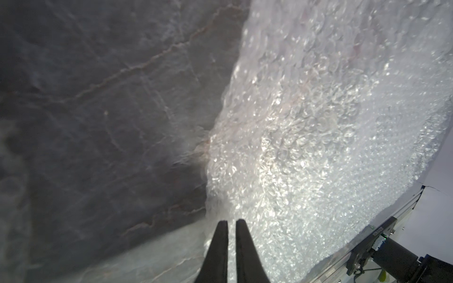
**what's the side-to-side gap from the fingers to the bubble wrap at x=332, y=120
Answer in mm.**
77 millimetres right

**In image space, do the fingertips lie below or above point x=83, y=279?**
above

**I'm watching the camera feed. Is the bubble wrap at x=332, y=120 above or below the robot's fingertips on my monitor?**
above

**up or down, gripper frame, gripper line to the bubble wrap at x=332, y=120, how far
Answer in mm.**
47 millimetres up

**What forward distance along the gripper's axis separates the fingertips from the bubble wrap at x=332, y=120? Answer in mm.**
47 millimetres

